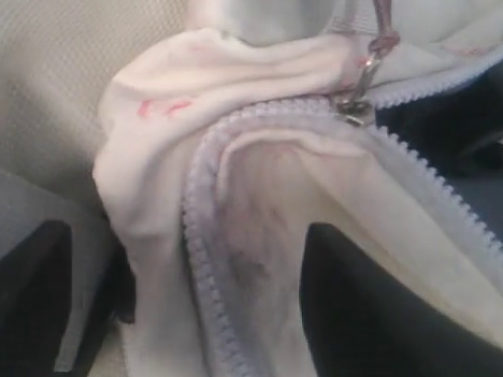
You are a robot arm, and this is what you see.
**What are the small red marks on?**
The red marks are on the pale fabric next to the zipper.

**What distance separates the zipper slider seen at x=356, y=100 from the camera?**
The range from the camera to the zipper slider seen at x=356, y=100 is 0.13 m.

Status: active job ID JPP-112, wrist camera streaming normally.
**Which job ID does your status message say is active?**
The active job ID is JPP-112.

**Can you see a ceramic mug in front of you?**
No, there is no ceramic mug in view.

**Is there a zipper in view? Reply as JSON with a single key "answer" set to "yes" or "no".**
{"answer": "yes"}

